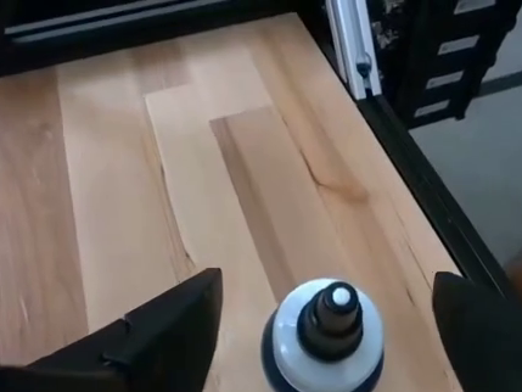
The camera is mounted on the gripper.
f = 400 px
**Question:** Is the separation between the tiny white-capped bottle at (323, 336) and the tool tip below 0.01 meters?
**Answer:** No.

